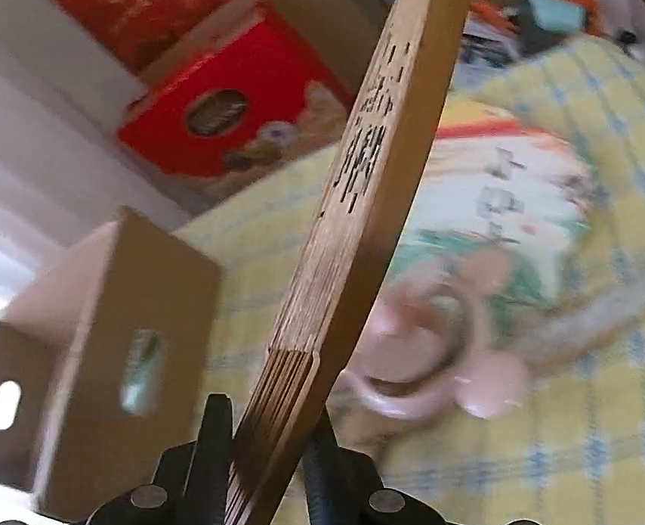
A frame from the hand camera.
camera range to the surface at (436,162) (mm):
332
farther item, the surface at (78,468) vs the surface at (133,353):
surface at (133,353)
the surface at (270,13) distance to camera (mm):
597
the surface at (524,197) depth estimate (mm):
272
